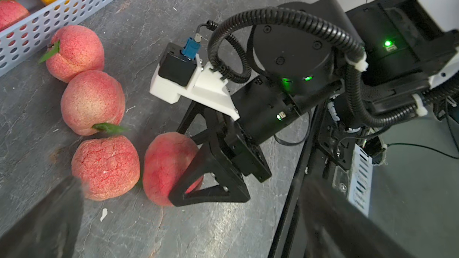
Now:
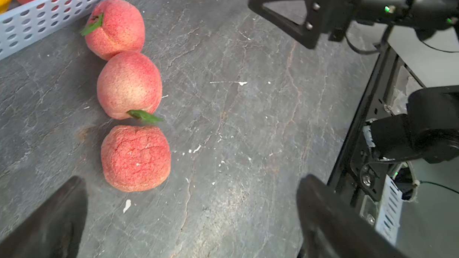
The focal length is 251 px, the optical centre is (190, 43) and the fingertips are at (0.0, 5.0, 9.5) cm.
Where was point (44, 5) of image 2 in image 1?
[0, 41]
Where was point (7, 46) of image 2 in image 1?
out of view
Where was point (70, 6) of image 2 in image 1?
[28, 39]
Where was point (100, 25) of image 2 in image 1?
[58, 51]
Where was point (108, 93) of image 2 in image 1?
[70, 112]
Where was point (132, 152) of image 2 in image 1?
[98, 162]
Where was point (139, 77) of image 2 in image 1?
[97, 92]
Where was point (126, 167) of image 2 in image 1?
[94, 176]
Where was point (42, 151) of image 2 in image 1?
[15, 177]
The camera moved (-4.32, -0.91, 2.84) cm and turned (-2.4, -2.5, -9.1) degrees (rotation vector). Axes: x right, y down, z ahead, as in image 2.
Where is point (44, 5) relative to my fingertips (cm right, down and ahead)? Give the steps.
In image 1: (0, 41)
Lens distortion: small
With the camera's turn undone = (0, 41) rotated by (2.4, 2.5, 9.1) degrees = (19, 2)
Disparity in x = 19 - 44 = -25 px
Pixels from centre = 19 - 190 = -171 px
Depth = (focal length · move right - pixels from centre · move ahead) / disparity = (251 · (-4.32) - (-171) · 2.84) / (-25) = (-1084.32 - (-485.64)) / (-25) = -598.68 / (-25) = 23.9 cm
Right of the camera = (x - centre x) · depth / focal length = (44 - 190) · 23.9 / 251 = -13.9 cm
Down from the camera = (y - centre y) · depth / focal length = (5 - 43) · 23.9 / 251 = -3.6 cm
From the fingertips = (right, down, depth) - fingertips = (-13.9, -3.6, 23.9) - (0.0, 5.0, 9.5) = (-13.9, -8.6, 14.4) cm
If I closed now, would that point be between the fingertips? no
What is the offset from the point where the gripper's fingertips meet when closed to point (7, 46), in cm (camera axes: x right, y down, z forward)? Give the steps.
In image 1: out of view, so can't triangulate
Estimated depth ≈ 24.8 cm
Right of the camera ≈ -18.2 cm
Down from the camera ≈ 0.2 cm
From the fingertips = (right, down, depth) - fingertips = (-18.2, 0.2, 24.8) - (0.0, 5.0, 9.5) = (-18.2, -4.8, 15.3) cm
If I closed now, would that point be between the fingertips? no
